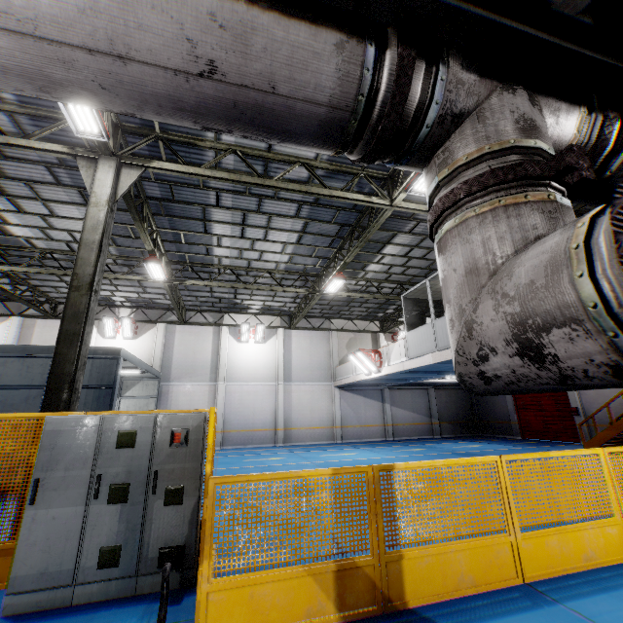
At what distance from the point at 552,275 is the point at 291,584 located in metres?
4.08

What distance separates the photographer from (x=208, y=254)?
14281mm

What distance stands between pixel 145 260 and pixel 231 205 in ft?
13.0

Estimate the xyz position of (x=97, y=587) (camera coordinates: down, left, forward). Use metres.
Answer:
(3.45, 2.67, 3.89)

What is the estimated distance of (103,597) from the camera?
12.7ft

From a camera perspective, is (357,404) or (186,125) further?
(357,404)

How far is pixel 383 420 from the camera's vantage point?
2312 cm

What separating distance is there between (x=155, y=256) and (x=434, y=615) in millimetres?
12518

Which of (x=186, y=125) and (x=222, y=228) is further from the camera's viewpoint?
(x=222, y=228)

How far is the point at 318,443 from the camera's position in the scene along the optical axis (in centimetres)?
2142

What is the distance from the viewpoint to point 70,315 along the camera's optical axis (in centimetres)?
613

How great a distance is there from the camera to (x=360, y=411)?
75.0ft

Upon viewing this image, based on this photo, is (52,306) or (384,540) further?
(52,306)

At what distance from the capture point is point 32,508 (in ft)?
12.9

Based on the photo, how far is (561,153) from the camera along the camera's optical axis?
1.04 m

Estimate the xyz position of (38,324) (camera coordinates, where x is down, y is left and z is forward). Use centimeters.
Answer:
(81, 1682, 1919)

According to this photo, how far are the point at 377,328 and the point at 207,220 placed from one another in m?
17.1

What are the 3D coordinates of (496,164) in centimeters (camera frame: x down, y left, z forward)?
(-54, -68, 114)

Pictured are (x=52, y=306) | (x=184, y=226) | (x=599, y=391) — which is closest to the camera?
(x=184, y=226)

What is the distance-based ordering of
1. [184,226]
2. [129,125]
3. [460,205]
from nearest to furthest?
[460,205], [129,125], [184,226]

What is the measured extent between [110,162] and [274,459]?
13.2m

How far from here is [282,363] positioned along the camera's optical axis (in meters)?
22.2

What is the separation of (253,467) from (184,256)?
9830 millimetres
